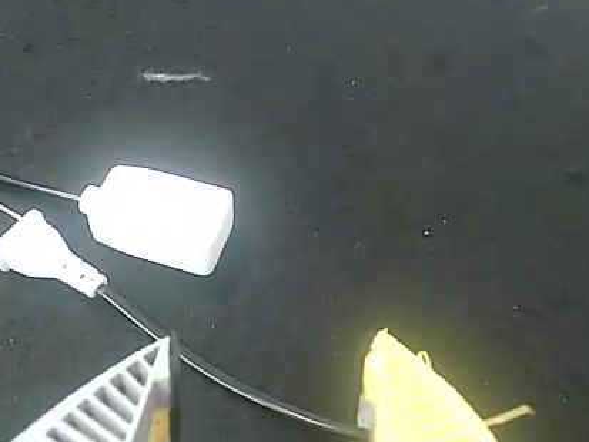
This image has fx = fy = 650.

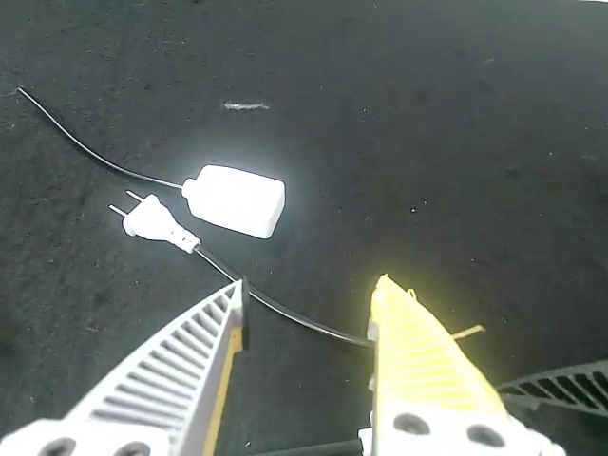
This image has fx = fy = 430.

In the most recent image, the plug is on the left.
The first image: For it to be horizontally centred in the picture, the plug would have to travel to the right.
